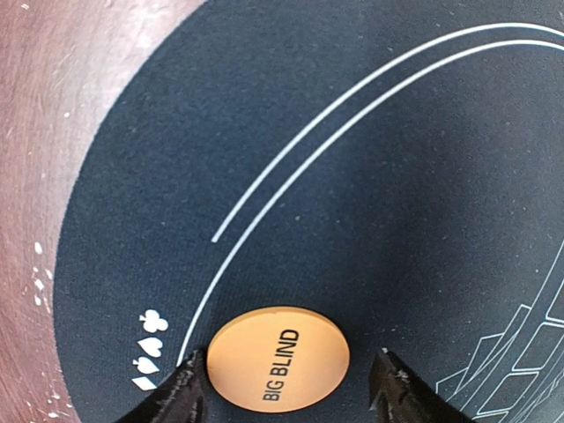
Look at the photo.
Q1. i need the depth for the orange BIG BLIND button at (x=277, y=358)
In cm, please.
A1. 9

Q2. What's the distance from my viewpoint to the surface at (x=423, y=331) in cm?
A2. 10

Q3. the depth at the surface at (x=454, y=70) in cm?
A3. 8

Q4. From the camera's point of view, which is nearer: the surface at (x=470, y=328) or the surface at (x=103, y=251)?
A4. surface at (x=103, y=251)

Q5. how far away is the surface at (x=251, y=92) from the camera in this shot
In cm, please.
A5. 7

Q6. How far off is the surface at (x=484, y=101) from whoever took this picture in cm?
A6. 8

